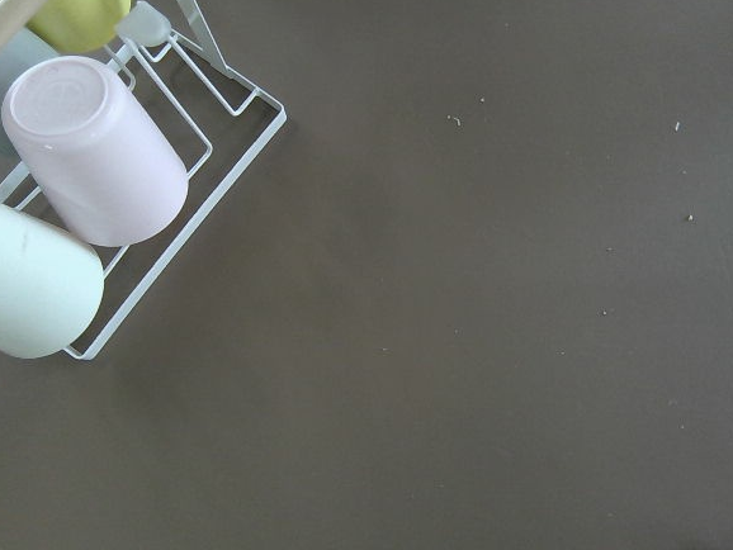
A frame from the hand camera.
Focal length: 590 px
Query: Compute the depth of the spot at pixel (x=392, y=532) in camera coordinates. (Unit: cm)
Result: ~38 cm.
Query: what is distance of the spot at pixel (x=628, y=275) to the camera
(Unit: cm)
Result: ~42 cm.
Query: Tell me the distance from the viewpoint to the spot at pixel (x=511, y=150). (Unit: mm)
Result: ~435 mm.
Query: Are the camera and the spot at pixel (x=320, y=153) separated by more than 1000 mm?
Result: No.
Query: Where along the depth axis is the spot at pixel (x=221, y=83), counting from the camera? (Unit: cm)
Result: ~45 cm.
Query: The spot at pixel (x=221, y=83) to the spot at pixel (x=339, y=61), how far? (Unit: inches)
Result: ~4 in.
